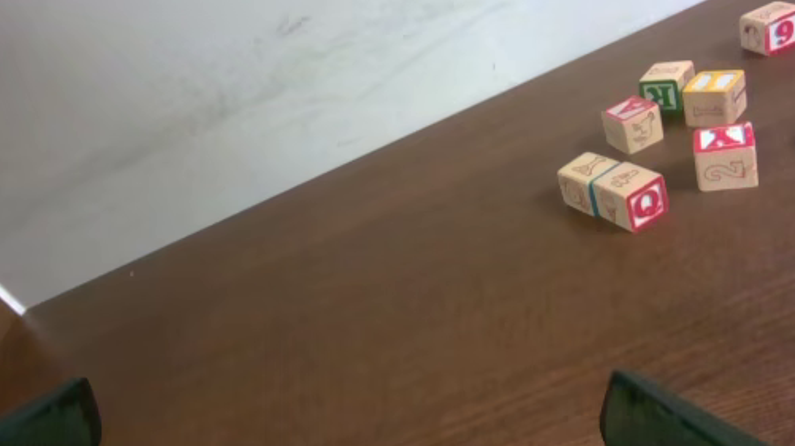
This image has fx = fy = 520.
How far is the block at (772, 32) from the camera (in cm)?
42.8
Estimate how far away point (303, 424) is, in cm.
32.6
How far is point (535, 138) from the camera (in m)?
0.483
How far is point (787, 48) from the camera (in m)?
0.420
